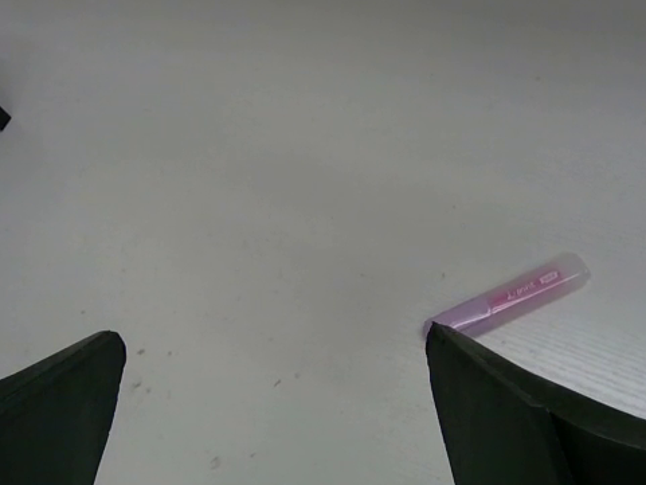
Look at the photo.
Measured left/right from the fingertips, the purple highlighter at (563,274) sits 19 cm to the right.
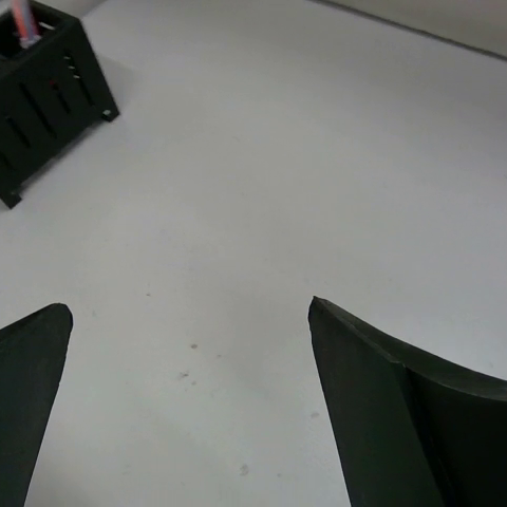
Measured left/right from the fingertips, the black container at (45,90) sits 16 cm to the left.
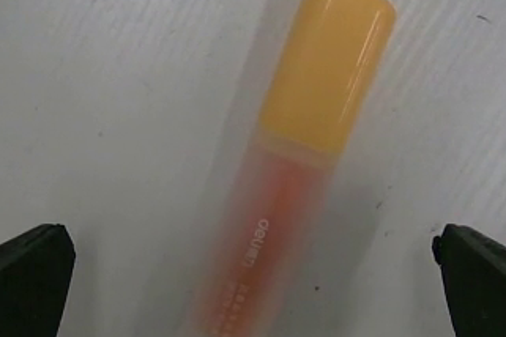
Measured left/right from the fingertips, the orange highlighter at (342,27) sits 2 cm to the right.
